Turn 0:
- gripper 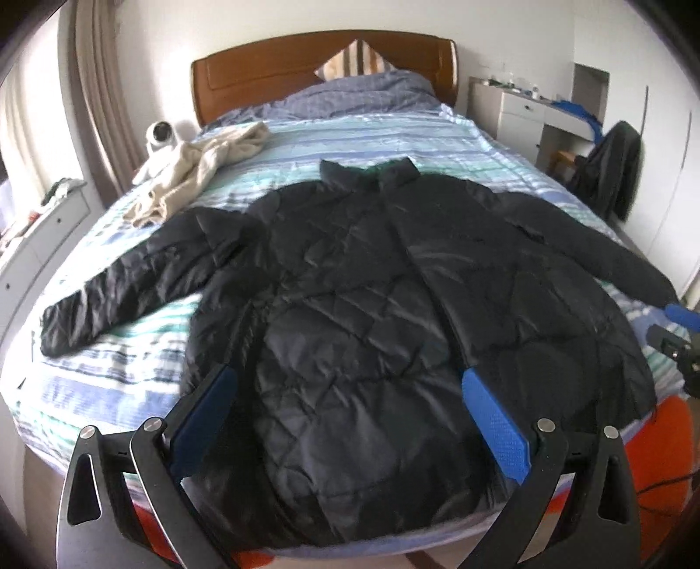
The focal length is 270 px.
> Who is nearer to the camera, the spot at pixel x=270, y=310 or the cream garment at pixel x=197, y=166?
The spot at pixel x=270, y=310
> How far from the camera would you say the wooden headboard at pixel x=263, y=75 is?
52.9 inches
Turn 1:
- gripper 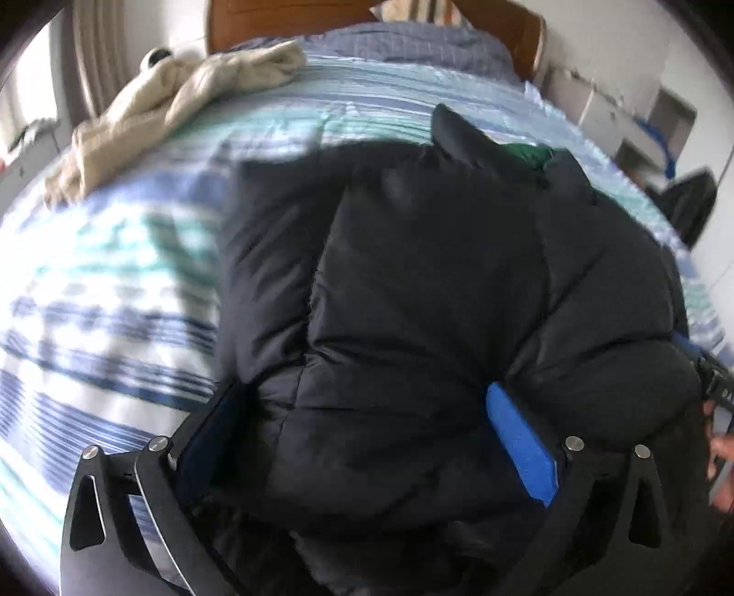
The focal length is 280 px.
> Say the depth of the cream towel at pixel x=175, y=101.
11.0 inches
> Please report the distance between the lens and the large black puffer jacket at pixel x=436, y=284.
4.6 inches
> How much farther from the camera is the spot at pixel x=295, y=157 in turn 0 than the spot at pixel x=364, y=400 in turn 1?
26.3 inches
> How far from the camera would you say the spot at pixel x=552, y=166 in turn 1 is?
9.2 inches
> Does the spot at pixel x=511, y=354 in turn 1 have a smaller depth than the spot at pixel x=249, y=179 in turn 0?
Yes
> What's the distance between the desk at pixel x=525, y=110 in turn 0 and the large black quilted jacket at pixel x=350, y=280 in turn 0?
77.5 inches
